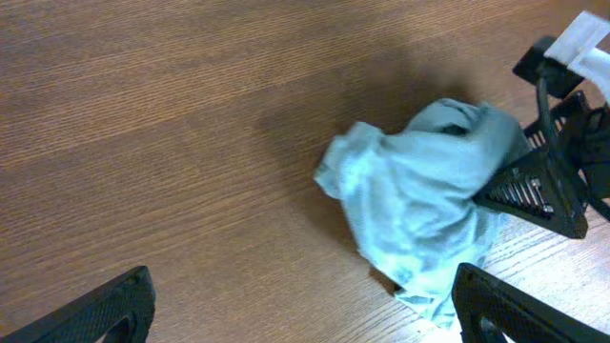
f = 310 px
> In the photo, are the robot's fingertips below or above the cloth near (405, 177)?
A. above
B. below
B
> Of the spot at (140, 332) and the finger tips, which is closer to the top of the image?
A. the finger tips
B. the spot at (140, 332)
A
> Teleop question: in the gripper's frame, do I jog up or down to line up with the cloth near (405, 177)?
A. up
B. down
B
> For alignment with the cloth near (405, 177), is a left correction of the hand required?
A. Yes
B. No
B
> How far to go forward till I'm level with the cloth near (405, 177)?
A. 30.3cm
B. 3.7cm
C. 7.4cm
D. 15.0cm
D
